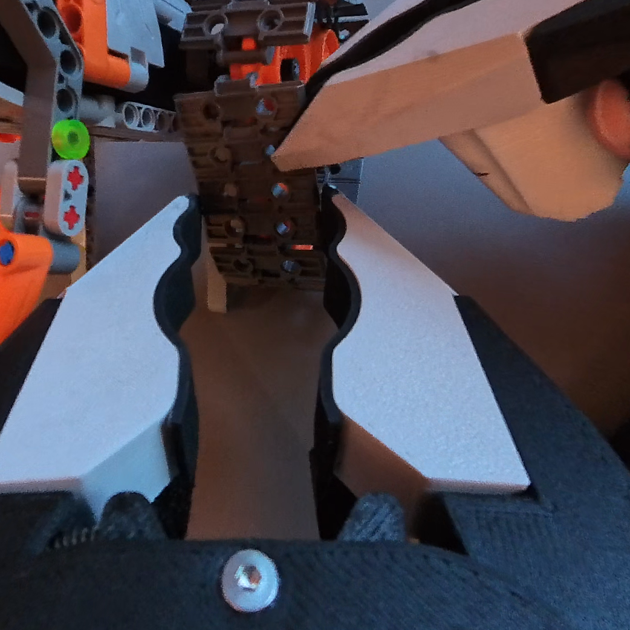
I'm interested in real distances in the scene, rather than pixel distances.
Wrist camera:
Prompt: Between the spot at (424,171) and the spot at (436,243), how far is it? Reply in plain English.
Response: The spot at (436,243) and the spot at (424,171) are 3.1 cm apart.

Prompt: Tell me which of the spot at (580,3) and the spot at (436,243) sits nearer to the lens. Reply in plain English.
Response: Looking at the spot at (580,3) and the spot at (436,243), the camera sits closer to the spot at (580,3).

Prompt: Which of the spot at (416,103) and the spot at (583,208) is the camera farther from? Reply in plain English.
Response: Of the pair the spot at (416,103) and the spot at (583,208), the one farther out is the spot at (583,208).

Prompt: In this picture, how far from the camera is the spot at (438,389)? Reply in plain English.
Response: The estimated depth of the spot at (438,389) from the camera is 8.0 cm.

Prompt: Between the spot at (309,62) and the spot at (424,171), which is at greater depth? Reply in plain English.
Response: Seen from the camera, of the spot at (309,62) and the spot at (424,171) the further one is the spot at (424,171).

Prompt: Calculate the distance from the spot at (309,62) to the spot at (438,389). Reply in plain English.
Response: The Euclidean distance from the spot at (309,62) to the spot at (438,389) measures 9.7 cm.

